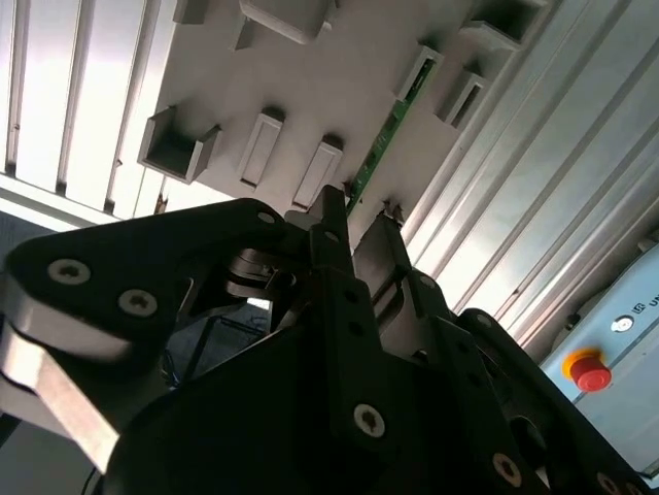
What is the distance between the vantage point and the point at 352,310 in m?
0.09

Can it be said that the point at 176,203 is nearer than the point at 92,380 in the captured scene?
No

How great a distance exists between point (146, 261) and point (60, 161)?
307mm

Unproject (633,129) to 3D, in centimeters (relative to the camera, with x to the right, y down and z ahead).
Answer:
(22.5, -8.5, 29.7)

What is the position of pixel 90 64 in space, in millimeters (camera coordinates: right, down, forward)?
(-168, -127, 285)

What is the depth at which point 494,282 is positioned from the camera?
0.37 m

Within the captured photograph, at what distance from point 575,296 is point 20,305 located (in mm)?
412

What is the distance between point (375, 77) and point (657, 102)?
203 mm

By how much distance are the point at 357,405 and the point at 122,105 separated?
1.011ft

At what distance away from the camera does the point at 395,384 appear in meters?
0.09

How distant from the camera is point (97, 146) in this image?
1.032 feet

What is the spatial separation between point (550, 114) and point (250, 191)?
0.23m

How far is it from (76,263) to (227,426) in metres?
0.04

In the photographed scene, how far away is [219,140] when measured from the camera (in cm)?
30.2

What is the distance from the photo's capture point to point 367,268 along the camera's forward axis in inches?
5.74

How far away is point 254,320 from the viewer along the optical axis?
4.642ft

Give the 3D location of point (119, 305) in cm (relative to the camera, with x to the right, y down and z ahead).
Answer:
(-3.6, 1.1, 7.0)

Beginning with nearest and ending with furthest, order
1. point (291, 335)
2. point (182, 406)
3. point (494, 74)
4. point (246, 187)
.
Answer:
point (182, 406)
point (291, 335)
point (494, 74)
point (246, 187)

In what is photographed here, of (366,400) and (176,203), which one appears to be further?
(176,203)

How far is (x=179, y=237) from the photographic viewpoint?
3.60 inches

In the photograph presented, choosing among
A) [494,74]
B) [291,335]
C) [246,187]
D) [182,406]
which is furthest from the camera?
[246,187]

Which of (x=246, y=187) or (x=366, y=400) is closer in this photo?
(x=366, y=400)

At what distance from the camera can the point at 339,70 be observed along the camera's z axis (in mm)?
277
